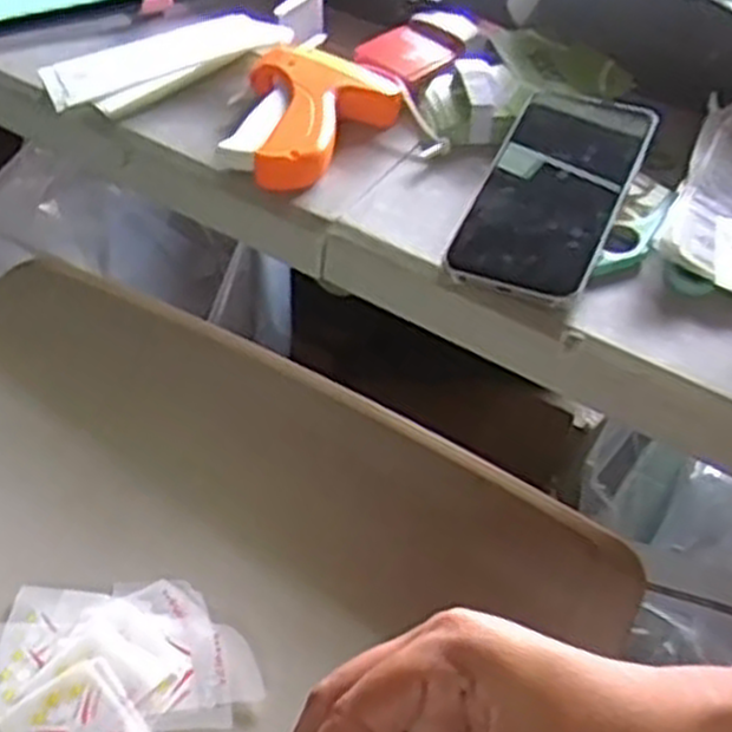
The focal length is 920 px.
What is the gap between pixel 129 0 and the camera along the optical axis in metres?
0.688

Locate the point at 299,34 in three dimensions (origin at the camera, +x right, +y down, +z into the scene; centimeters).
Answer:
(-4.7, -21.8, 65.4)

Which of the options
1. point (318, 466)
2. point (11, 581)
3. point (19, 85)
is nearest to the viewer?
point (11, 581)

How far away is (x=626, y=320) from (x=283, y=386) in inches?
7.81

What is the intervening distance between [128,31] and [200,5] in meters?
0.058

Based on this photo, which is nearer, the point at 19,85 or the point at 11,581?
the point at 11,581

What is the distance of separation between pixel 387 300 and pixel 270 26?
0.771ft

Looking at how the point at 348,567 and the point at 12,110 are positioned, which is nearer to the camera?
the point at 348,567

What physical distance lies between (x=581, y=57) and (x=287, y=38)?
0.195 meters

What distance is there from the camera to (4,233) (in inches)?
33.14

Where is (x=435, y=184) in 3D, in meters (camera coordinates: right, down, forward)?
(0.039, -0.105, 0.572)

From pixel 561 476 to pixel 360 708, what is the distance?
62.7 cm

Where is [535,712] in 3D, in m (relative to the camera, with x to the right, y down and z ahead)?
(0.051, 0.106, 0.272)

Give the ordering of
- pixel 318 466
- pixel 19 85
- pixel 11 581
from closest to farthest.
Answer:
pixel 11 581 → pixel 318 466 → pixel 19 85

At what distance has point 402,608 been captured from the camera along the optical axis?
1.550ft

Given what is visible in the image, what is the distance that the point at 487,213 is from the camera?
0.530 metres

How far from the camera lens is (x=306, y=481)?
51.3cm

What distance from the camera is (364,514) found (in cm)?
50.1

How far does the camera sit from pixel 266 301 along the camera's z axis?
78.9 cm

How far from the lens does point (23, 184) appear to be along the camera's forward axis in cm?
80.7

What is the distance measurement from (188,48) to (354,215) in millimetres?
202

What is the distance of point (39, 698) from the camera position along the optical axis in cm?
40.9
